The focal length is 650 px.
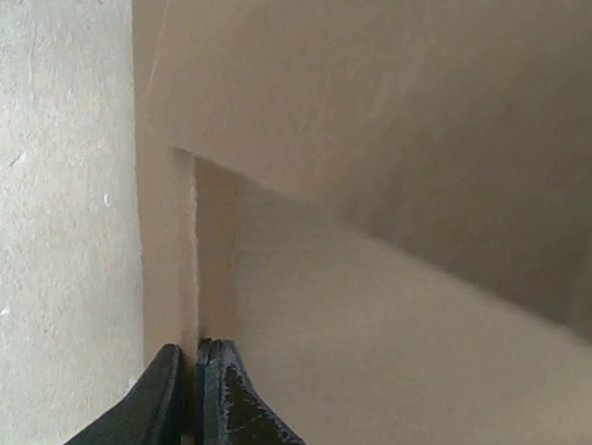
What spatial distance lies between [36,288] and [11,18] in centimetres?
8.2

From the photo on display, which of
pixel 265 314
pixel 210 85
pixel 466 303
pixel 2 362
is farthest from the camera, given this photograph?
pixel 466 303

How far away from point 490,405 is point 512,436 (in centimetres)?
1.6

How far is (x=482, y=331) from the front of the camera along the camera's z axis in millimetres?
240

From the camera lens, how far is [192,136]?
123 millimetres

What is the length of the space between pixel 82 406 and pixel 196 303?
81 millimetres

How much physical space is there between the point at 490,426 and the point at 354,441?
2.10 inches

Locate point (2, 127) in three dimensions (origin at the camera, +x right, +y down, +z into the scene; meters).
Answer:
(-0.089, -0.029, 0.189)

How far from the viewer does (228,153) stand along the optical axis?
4.76 inches

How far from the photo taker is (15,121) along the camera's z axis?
190mm

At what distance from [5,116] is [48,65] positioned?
2.1 cm

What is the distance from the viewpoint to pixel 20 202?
0.19 meters

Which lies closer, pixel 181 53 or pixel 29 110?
pixel 181 53

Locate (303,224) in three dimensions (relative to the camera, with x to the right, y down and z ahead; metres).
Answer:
(0.002, 0.001, 0.212)

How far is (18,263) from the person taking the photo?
0.618ft

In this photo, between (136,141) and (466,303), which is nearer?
(136,141)

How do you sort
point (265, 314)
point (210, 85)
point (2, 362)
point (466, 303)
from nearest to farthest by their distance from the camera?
point (210, 85), point (2, 362), point (265, 314), point (466, 303)

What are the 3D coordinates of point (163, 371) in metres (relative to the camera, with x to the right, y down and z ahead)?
(-0.025, 0.028, 0.118)

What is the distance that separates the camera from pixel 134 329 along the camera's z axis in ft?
0.66

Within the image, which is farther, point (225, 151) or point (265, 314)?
point (265, 314)

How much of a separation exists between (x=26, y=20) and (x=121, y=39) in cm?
2.9

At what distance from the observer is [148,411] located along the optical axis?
9.7 centimetres

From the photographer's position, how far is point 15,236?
18.9 centimetres
